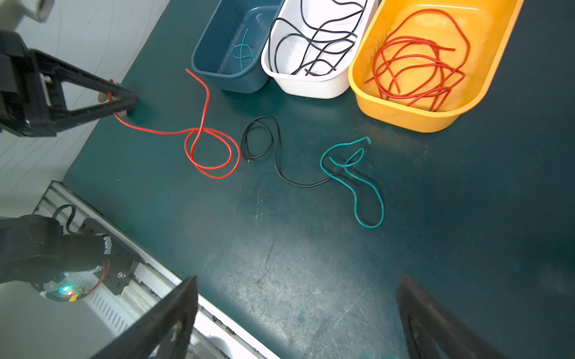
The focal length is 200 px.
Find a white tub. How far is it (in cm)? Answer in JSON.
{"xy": [311, 87], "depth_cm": 32.6}
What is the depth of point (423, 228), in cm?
26.1
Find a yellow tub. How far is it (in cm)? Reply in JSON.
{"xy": [404, 118], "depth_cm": 27.1}
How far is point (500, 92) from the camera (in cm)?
27.9
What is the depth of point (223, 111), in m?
0.433
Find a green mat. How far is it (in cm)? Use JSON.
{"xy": [311, 248], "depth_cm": 29.6}
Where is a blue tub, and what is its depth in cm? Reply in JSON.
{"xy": [230, 82], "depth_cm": 38.2}
